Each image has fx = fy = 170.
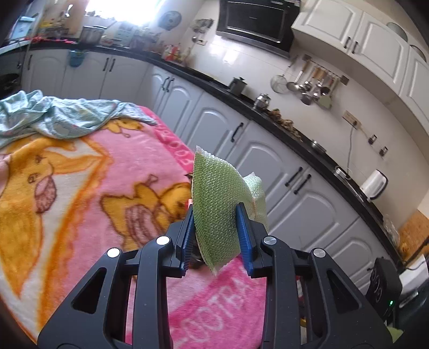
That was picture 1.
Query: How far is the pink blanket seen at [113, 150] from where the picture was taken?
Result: roughly 33.2 centimeters
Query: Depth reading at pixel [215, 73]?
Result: roughly 155.2 centimeters
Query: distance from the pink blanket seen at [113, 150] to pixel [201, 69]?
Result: roughly 172.4 centimeters
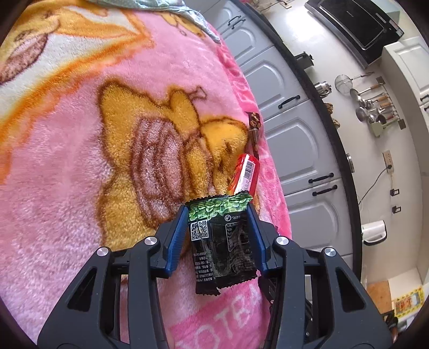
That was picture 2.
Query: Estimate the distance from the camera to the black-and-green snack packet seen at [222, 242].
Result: roughly 10.7 centimeters
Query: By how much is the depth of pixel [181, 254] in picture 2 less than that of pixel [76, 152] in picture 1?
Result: 14.4 centimeters
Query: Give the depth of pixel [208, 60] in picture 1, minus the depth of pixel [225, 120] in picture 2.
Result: 135.5 centimeters
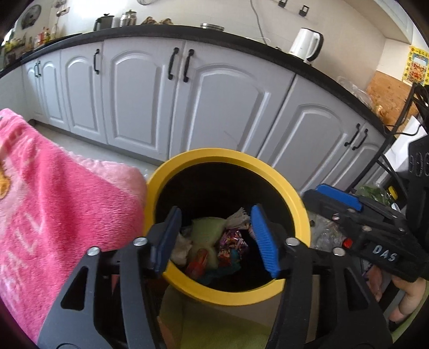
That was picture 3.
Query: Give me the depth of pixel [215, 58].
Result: roughly 46.3 centimeters
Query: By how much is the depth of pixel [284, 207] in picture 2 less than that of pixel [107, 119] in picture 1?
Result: 11.7 centimeters
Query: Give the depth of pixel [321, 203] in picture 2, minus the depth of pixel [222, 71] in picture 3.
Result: 14.7 centimeters
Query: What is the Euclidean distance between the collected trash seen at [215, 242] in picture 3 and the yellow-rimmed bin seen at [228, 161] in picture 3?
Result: roughly 18.5 centimeters
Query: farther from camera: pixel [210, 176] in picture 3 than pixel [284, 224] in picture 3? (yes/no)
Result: yes
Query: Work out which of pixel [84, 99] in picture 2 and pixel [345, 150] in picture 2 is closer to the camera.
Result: pixel [84, 99] in picture 2
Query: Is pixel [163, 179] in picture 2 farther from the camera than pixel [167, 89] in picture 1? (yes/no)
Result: no
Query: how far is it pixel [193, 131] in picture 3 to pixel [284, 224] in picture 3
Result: roughly 52.9 centimeters
